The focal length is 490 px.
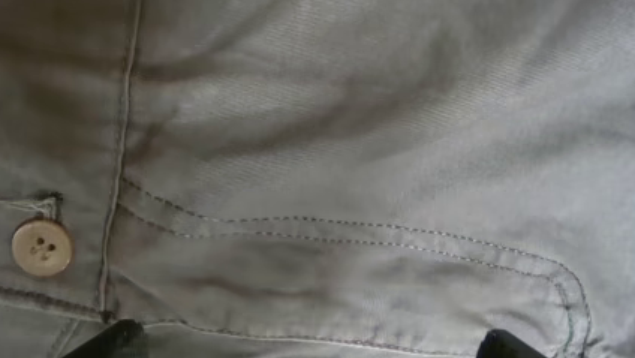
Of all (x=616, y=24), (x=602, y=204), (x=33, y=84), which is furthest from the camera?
(x=602, y=204)

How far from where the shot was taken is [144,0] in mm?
123

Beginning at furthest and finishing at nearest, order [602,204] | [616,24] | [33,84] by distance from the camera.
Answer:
[602,204] → [616,24] → [33,84]

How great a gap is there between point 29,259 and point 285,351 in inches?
3.47

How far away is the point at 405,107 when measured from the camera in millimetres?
150

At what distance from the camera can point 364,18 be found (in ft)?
0.448

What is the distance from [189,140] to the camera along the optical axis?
139mm

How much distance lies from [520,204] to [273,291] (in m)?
0.091

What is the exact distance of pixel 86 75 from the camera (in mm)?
127

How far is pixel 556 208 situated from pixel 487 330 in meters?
0.052

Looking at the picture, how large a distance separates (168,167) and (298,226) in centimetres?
4.5

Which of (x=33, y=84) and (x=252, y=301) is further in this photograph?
(x=252, y=301)

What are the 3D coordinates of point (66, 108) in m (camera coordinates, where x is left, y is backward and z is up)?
(0.067, -0.129, 0.019)

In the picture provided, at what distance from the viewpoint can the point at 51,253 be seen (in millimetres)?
143

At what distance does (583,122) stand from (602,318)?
82mm

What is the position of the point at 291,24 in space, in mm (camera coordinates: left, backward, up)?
(7, -133, 42)

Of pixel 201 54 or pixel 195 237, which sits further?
pixel 195 237

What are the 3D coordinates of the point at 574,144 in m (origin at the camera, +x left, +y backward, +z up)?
(-0.086, -0.161, 0.012)

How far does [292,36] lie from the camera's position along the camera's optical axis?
13.4cm

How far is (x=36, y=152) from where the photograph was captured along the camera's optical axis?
0.132 m

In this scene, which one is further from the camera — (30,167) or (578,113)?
(578,113)

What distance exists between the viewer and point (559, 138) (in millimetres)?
160

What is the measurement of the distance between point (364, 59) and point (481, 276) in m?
0.091
